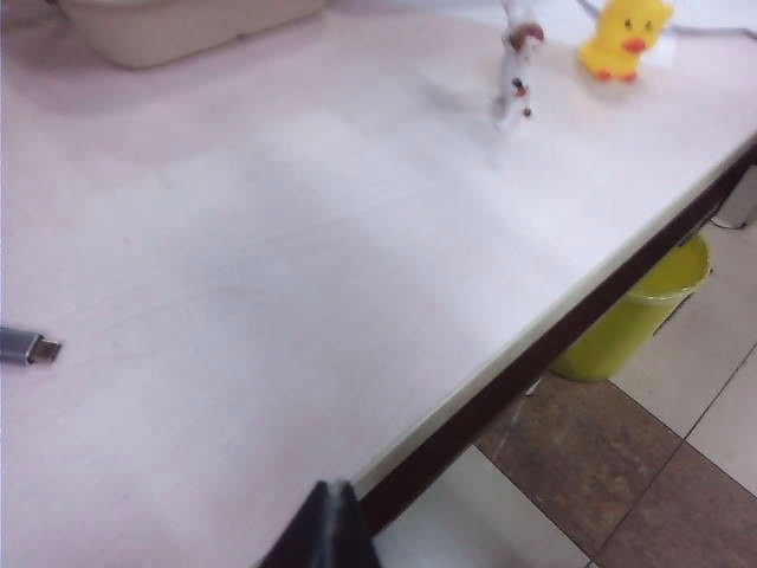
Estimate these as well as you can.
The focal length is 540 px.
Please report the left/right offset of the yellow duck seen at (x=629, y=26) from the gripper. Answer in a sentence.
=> The left/right gap between the gripper fingers and the yellow duck seen at (x=629, y=26) measures 144 mm right.
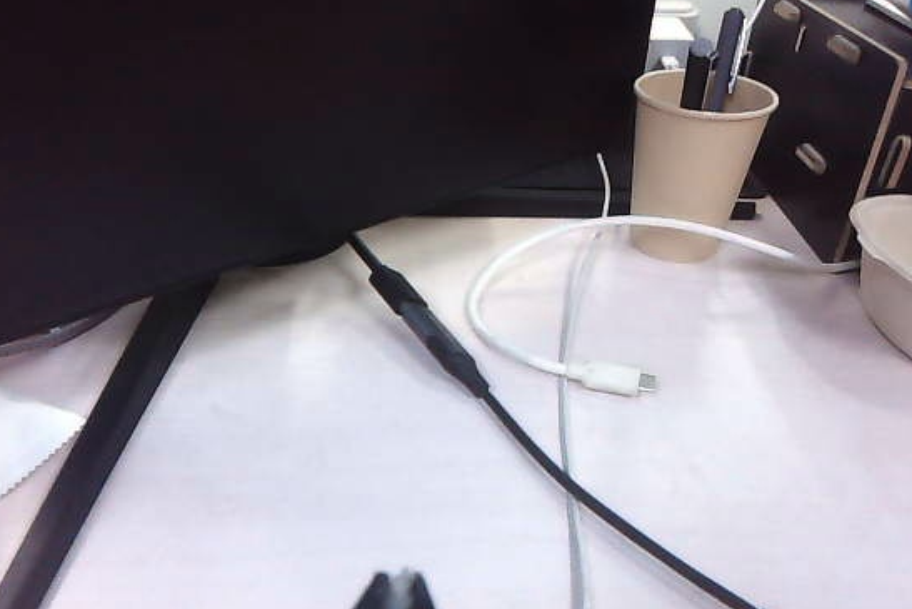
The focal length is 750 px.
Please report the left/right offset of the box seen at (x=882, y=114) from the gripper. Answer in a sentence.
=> The left/right gap between the gripper fingers and the box seen at (x=882, y=114) measures 214 mm right.
